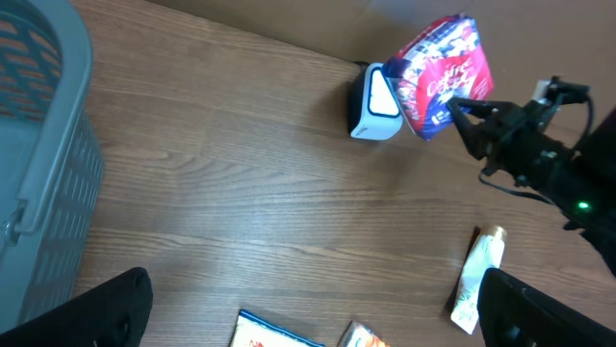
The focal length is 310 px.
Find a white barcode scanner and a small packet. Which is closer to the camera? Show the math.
White barcode scanner: pixel (375, 116), depth ≈ 55.7 cm
Small packet: pixel (437, 70), depth ≈ 42.5 cm
Compare the depths: 42.5 < 55.7
Closer to the camera: small packet
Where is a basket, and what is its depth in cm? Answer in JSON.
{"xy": [50, 149], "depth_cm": 20.1}
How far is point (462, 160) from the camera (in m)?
0.708
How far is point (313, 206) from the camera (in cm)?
55.0
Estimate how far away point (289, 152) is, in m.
0.553
